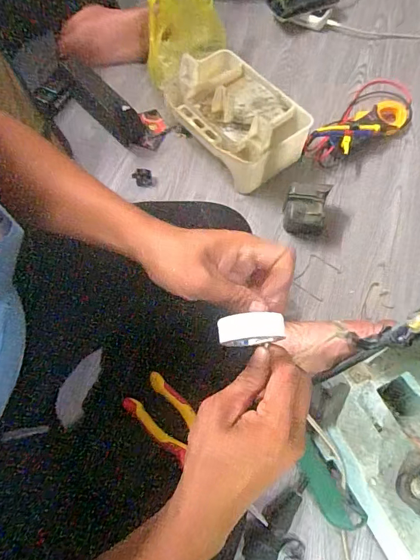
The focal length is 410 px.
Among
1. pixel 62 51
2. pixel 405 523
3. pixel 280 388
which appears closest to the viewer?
pixel 280 388

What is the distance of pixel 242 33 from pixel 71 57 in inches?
14.49

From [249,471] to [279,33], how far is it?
0.922m

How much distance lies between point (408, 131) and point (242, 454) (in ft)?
2.418

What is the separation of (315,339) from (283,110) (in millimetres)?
410

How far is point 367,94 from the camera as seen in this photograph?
32.65 inches

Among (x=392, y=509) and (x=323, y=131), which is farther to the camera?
(x=323, y=131)

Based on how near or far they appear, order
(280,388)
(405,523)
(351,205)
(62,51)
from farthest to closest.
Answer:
(62,51)
(351,205)
(405,523)
(280,388)

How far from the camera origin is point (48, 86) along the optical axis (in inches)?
31.19

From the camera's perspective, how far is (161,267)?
0.338 m

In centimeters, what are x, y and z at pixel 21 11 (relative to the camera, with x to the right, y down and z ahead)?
(-37.9, -54.1, 82.1)

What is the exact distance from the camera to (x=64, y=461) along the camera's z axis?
442 mm

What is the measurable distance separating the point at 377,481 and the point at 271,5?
37.71 inches

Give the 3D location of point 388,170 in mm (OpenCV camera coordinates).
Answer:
(328, -201, 749)

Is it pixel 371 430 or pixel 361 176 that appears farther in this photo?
pixel 361 176

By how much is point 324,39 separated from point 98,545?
99.8 centimetres

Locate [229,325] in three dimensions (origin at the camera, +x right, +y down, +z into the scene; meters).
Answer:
(0.014, 0.033, 0.293)

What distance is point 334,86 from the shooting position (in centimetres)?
85.1

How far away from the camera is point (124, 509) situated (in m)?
0.419

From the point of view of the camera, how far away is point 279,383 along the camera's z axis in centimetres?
29.5

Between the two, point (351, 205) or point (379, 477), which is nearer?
point (379, 477)

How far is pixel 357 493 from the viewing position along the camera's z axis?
0.480 meters

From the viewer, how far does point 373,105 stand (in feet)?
2.553
